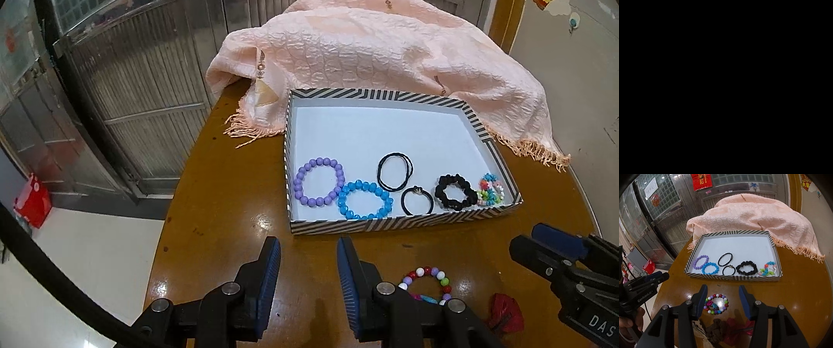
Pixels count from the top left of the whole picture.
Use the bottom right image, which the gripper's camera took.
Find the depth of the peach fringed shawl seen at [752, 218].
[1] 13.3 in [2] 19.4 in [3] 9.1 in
[1]
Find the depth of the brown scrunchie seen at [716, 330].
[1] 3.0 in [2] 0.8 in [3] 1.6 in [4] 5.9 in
[4]
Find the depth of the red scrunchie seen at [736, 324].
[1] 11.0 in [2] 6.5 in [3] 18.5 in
[2]
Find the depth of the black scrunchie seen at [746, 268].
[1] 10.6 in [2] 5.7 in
[1]
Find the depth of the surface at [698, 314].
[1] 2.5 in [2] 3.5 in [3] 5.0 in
[1]
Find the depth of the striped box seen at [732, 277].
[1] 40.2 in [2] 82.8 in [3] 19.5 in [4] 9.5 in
[4]
